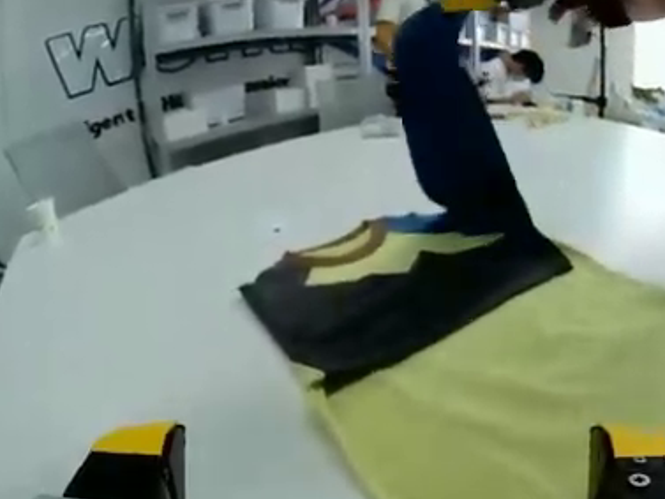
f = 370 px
Can you measure the spot at pixel (295, 348) to the spot at pixel (650, 245), in cm? A rough figure will do.
48cm
What's nearer the camera in this picture, the spot at pixel (104, 173) or the spot at pixel (115, 11)?
the spot at pixel (104, 173)
Work out how far the spot at pixel (295, 348) is from the camera's viewpoint. In cm, please. A rough figure will do.
29cm
